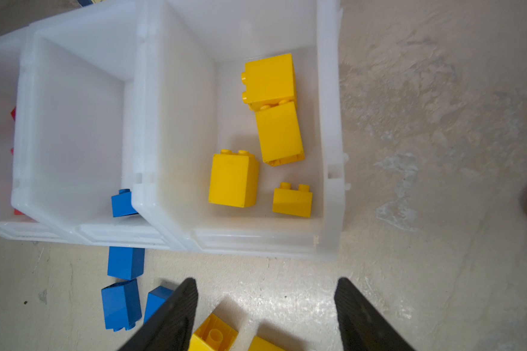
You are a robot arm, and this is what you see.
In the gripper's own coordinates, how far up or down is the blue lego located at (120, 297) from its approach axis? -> Down by 115mm.
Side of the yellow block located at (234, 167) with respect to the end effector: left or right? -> Left.
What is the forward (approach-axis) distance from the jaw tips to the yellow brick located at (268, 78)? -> 114mm.
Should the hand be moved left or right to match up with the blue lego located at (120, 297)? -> Left.
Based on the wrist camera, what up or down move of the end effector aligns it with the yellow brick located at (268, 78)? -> Up by 81mm.
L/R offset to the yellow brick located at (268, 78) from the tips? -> Right by 4mm.
